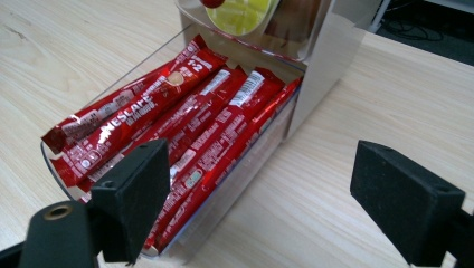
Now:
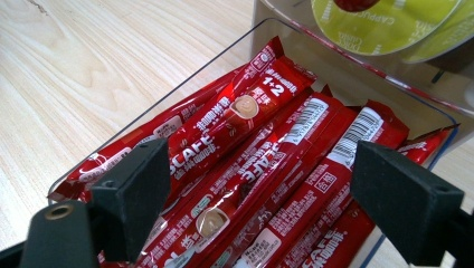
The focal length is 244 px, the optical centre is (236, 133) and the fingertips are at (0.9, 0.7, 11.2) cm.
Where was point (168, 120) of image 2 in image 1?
[123, 92]
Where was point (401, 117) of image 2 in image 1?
[280, 76]
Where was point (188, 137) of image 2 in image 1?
[135, 100]
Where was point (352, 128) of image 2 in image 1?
[244, 84]
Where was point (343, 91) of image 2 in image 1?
[245, 65]
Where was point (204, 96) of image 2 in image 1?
[149, 77]
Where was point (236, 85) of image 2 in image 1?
[171, 68]
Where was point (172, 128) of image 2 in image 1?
[127, 99]
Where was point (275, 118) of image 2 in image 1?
[198, 86]
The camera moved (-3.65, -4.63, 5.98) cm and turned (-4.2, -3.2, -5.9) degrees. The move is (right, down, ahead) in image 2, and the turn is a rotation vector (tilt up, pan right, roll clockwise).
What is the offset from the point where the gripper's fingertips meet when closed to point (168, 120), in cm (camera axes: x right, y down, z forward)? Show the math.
In image 1: (123, 92)
Lens distortion: small
With the camera's turn undone = (123, 92) rotated by (4.2, 3.2, 5.9) degrees = (143, 64)
Parallax in y = 64 - 120 = -56 px
Pixels from centre = 64 - 133 = -69 px
Depth = (focal length * move down - pixels from centre * move ahead) / parallax = (244 * (-4.63) - (-69) * 5.98) / (-56) = (-1129.72 - (-412.62)) / (-56) = -717.1 / (-56) = 12.8 cm
Right of the camera = (x - centre x) * depth / focal length = (168 - 236) * 12.8 / 244 = -3.6 cm
Down from the camera = (y - centre y) * depth / focal length = (120 - 133) * 12.8 / 244 = -0.7 cm
Offset = (right, down, depth) - fingertips = (-3.6, -0.7, 12.8) - (0.9, 0.7, 11.2) = (-4.5, -1.4, 1.6) cm
Between the fingers? no
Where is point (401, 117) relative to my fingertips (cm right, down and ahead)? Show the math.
In image 1: (280, 76)
Lens distortion: small
With the camera's turn undone = (280, 76) rotated by (4.2, 3.2, 5.9) degrees = (302, 62)
Parallax in x = 302 - 401 = -99 px
Pixels from centre = 302 - 236 = 66 px
Depth = (focal length * move right - pixels from centre * move ahead) / parallax = (244 * (-3.65) - 66 * 5.98) / (-99) = (-890.6 - 394.68) / (-99) = -1285.28 / (-99) = 13.0 cm
Right of the camera = (x - centre x) * depth / focal length = (401 - 236) * 13.0 / 244 = 8.8 cm
Down from the camera = (y - centre y) * depth / focal length = (117 - 133) * 13.0 / 244 = -0.9 cm
Offset = (right, down, depth) - fingertips = (8.8, -0.9, 13.0) - (0.9, 0.7, 11.2) = (7.9, -1.6, 1.8) cm
Between the fingers? no
